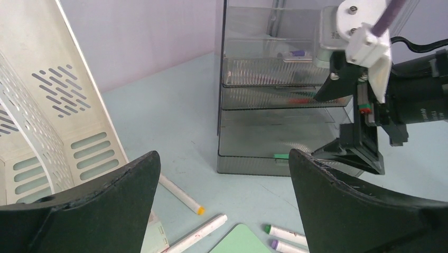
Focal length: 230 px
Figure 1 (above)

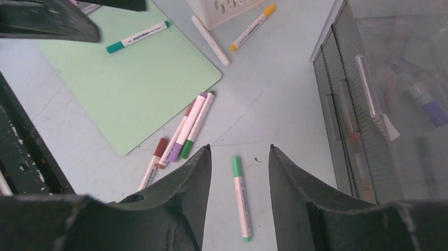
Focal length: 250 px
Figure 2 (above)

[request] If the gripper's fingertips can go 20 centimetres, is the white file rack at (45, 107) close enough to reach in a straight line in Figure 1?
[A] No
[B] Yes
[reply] A
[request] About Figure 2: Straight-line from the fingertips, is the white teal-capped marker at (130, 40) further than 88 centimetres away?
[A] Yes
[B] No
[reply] B
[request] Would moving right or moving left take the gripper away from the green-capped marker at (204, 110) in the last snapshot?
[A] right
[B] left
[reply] A
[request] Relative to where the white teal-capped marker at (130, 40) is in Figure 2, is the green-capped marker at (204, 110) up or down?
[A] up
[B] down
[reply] B
